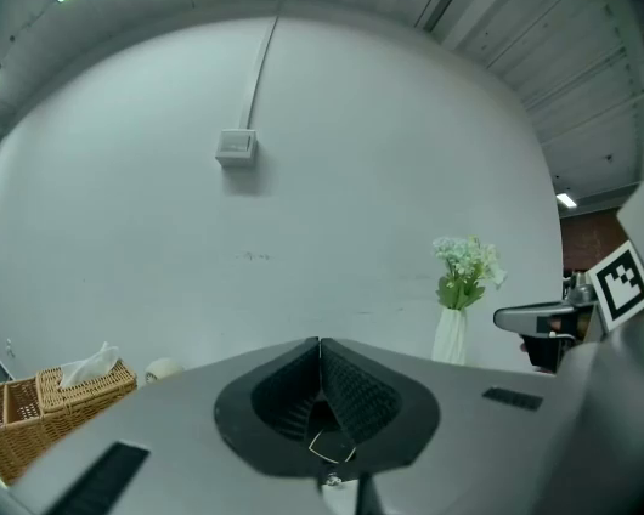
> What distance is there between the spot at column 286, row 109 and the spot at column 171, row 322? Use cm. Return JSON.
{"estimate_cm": 65}
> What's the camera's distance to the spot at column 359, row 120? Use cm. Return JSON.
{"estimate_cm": 46}
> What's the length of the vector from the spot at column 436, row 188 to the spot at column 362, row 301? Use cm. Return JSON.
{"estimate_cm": 41}
